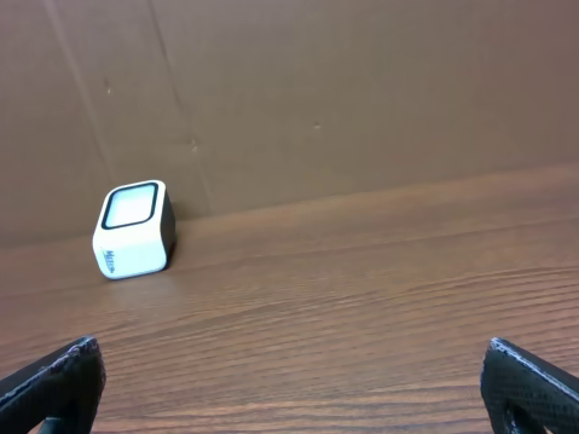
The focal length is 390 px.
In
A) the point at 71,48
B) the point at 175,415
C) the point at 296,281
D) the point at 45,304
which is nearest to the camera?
the point at 175,415

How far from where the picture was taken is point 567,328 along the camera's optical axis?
0.31m

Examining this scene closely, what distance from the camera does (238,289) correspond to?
1.467ft

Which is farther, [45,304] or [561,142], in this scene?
[561,142]

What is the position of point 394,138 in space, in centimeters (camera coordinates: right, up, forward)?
(16.0, 11.9, 59.5)

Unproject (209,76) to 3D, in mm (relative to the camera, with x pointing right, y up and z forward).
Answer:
(-114, 202, 562)

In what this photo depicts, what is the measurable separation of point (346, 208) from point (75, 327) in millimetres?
382

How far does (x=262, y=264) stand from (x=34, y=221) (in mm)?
461

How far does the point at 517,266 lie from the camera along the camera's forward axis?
0.39m

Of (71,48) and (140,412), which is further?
(71,48)

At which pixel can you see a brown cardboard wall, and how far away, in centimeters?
(392,97), 56.8 centimeters

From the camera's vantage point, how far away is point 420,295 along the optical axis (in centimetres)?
38.2

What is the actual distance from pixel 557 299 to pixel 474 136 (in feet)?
1.04

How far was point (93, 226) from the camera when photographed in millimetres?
682

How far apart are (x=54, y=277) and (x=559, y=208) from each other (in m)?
0.68

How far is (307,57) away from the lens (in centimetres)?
54.7

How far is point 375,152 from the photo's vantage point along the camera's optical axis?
0.61 meters

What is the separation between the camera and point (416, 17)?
20.50 inches
